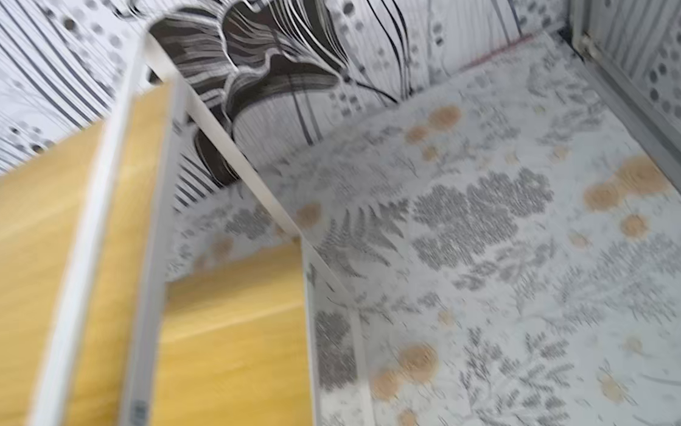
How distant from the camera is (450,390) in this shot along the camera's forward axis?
40.6 cm

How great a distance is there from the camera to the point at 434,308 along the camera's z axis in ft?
1.480

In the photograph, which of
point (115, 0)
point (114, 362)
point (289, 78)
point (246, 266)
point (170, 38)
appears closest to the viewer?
point (114, 362)

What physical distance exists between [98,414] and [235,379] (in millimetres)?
193

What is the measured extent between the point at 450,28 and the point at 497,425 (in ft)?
1.457

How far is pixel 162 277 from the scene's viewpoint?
0.512ft

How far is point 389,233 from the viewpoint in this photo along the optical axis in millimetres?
517

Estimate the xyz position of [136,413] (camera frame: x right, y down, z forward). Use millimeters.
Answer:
(-68, 62, 124)

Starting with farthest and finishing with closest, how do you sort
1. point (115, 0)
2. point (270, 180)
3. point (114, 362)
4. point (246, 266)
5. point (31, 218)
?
point (270, 180) → point (115, 0) → point (246, 266) → point (31, 218) → point (114, 362)

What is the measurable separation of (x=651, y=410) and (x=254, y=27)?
530 mm

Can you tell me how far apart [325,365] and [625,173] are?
357 mm

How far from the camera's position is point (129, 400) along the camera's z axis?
0.124 metres

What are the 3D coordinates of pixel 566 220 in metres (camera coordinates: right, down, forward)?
(0.225, 0.009, 0.451)

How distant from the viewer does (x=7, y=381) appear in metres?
0.148

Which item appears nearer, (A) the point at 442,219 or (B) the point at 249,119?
(A) the point at 442,219

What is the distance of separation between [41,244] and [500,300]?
400 millimetres

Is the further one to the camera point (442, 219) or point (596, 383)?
point (442, 219)

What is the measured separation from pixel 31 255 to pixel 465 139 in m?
0.484

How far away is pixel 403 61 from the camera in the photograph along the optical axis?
59.2 centimetres

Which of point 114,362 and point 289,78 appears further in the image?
point 289,78

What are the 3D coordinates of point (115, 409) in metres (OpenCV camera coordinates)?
(-0.074, 0.060, 0.122)

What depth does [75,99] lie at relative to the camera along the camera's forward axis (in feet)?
1.701

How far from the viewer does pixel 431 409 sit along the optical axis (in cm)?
40.2
